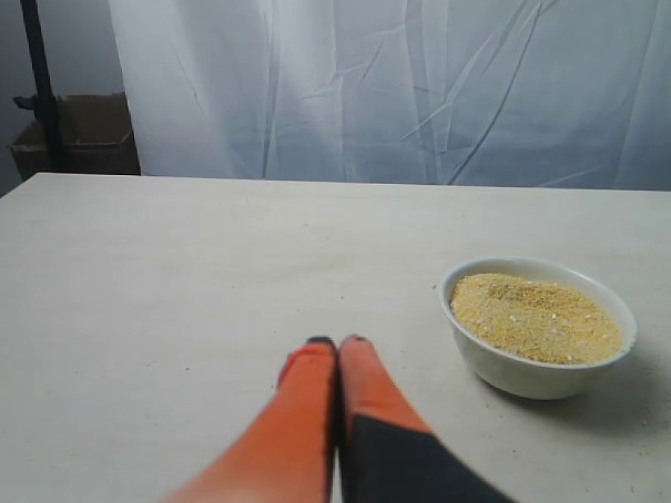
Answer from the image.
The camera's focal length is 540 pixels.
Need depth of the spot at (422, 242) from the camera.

589 millimetres.

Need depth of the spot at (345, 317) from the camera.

472 millimetres.

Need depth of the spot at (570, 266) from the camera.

541 millimetres.

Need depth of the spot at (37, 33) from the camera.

777 millimetres.

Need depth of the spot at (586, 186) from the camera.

826 millimetres.

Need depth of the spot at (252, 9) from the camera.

748 millimetres.

